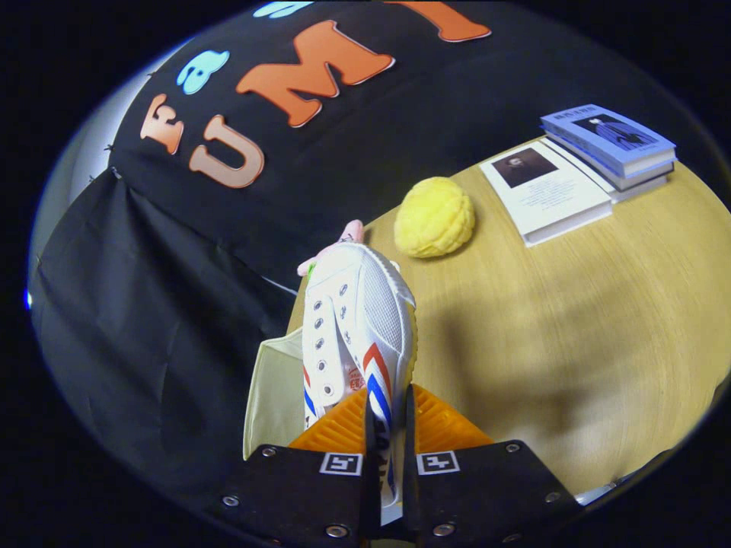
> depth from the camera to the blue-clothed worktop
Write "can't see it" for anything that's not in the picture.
can't see it
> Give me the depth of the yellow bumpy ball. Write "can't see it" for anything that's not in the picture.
The camera depth at the yellow bumpy ball is 15.5 inches.
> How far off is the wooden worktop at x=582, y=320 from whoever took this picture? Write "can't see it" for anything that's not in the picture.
The wooden worktop at x=582, y=320 is at a depth of 8.5 inches.
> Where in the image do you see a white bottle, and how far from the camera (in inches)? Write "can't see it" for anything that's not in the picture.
can't see it
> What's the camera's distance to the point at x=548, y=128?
In camera coordinates, the point at x=548, y=128 has a depth of 11.8 inches.
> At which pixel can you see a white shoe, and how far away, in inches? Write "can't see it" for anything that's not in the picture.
x=357, y=320, 5.7 inches
